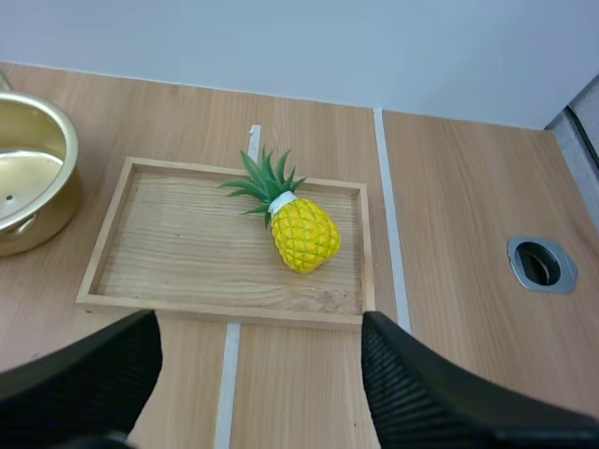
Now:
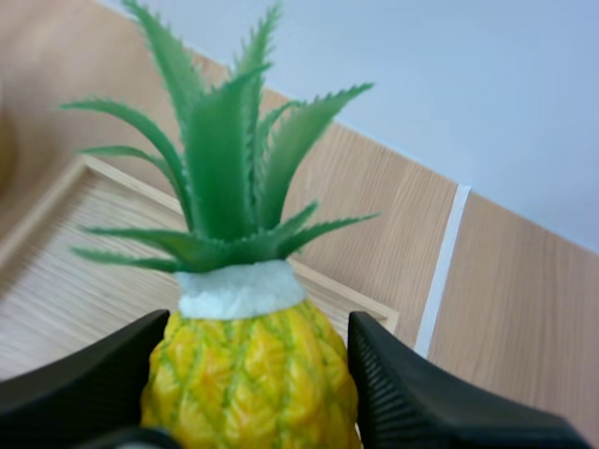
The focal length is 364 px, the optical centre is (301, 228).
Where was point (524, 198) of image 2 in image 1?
[416, 100]
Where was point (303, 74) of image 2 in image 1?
[246, 70]
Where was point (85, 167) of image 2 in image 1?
[133, 165]
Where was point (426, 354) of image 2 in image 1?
[395, 208]
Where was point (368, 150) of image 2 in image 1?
[306, 106]
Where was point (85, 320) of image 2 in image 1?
[173, 252]
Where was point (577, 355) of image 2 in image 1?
[488, 180]
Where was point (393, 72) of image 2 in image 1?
[302, 45]
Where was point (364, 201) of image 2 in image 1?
[317, 136]
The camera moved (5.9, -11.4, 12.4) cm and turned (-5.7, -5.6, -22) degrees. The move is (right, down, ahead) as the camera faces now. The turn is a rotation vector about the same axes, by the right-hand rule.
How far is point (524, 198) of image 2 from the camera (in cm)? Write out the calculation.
Same point in image 1: (416, 100)
Lens distortion: small
Corrected for the turn = (416, 100) rotated by (5.7, 5.6, 22) degrees = (511, 117)
Parallax in y = 117 - 198 = -81 px
Pixels from centre = 117 - 228 = -111 px
Depth = (focal length * move down - pixels from centre * move ahead) / parallax = (364 * (-11.4) - (-111) * 12.4) / (-81) = (-4149.6 - (-1376.4)) / (-81) = -2773.2 / (-81) = 34.2 cm
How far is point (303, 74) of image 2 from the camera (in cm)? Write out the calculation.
Same point in image 1: (246, 70)
Lens distortion: small
Corrected for the turn = (246, 70) rotated by (5.7, 5.6, 22) degrees = (352, 23)
Parallax in y = 23 - 74 = -51 px
Pixels from centre = 23 - 228 = -205 px
Depth = (focal length * move down - pixels from centre * move ahead) / parallax = (364 * (-11.4) - (-205) * 12.4) / (-51) = (-4149.6 - (-2542)) / (-51) = -1607.6 / (-51) = 31.5 cm
